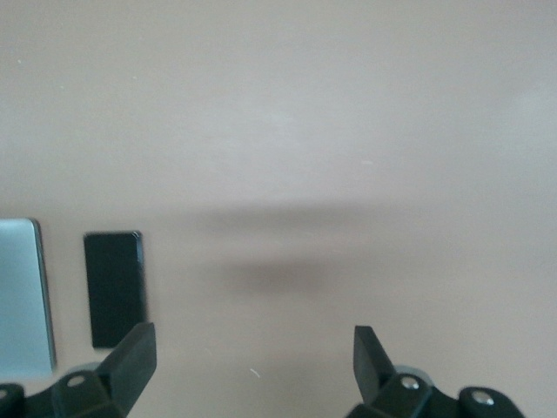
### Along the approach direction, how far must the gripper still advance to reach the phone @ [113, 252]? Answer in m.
0.267 m.

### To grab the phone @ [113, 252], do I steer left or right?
Left.

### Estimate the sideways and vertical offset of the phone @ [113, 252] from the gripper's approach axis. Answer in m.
Left: 0.201 m, down: 0.026 m.

